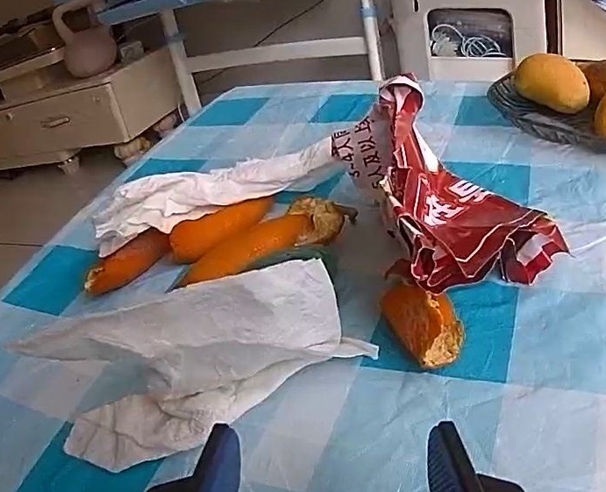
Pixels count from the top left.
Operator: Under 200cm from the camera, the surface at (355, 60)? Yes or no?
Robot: Yes
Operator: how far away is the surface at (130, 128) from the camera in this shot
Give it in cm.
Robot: 153cm
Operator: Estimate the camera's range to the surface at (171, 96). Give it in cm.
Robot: 164cm
